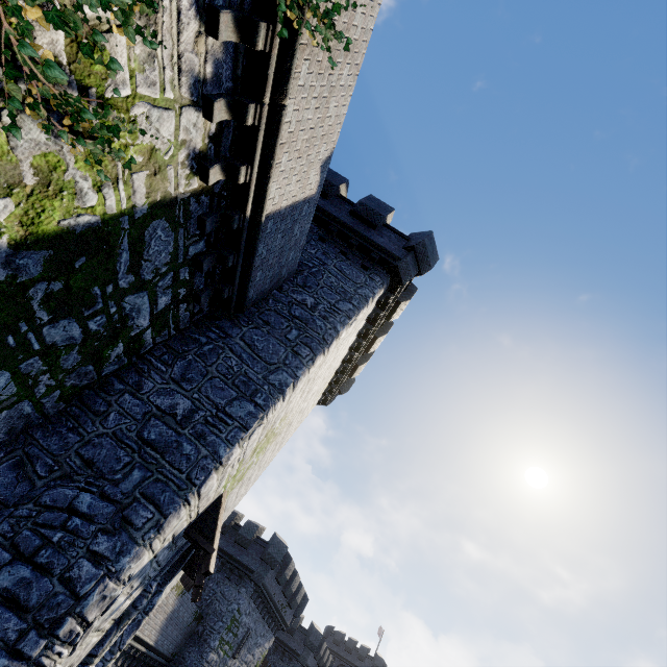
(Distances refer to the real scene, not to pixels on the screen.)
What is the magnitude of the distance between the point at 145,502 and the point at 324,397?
1363cm

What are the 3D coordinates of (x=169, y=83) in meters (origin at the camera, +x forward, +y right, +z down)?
(4.37, -2.15, -3.27)

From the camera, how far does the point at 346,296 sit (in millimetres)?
11273

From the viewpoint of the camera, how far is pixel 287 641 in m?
37.3

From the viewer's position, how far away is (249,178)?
628cm

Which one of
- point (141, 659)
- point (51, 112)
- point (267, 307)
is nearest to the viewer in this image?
point (51, 112)

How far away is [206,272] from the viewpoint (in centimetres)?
762

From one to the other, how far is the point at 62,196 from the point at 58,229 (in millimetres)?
450

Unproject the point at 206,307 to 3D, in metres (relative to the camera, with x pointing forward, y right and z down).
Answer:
(8.55, -3.25, -0.65)

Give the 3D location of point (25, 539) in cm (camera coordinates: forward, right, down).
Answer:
(476, -439, 294)

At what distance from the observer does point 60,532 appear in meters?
4.99

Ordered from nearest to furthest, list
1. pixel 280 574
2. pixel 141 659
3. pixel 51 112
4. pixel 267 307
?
pixel 51 112 → pixel 267 307 → pixel 141 659 → pixel 280 574

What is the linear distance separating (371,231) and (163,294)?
366 inches

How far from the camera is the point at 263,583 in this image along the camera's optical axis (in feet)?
84.4

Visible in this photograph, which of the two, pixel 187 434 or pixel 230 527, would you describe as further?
pixel 230 527

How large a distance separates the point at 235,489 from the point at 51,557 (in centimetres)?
619

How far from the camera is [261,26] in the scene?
180 inches

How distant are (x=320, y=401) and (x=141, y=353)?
1232 centimetres

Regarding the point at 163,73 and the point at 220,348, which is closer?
the point at 163,73

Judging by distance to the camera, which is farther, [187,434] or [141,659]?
[141,659]

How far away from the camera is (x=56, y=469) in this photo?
5.66 metres

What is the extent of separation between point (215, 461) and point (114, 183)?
5.09 metres

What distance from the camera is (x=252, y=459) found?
988 centimetres
